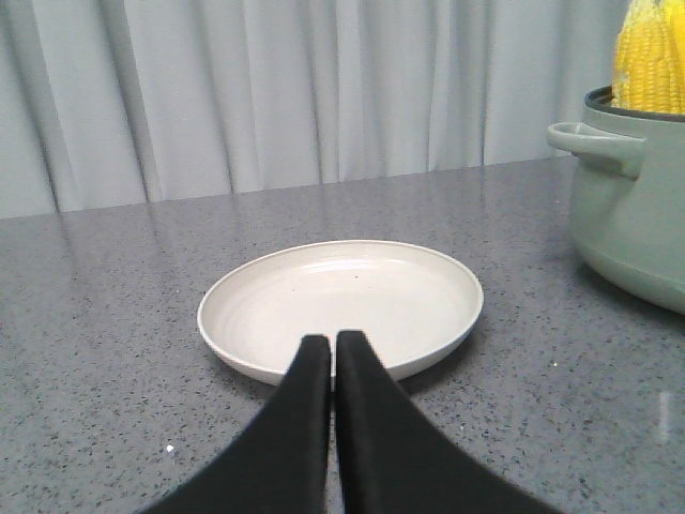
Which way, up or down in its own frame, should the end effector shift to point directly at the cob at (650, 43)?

up

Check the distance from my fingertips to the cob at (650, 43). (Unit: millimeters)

396

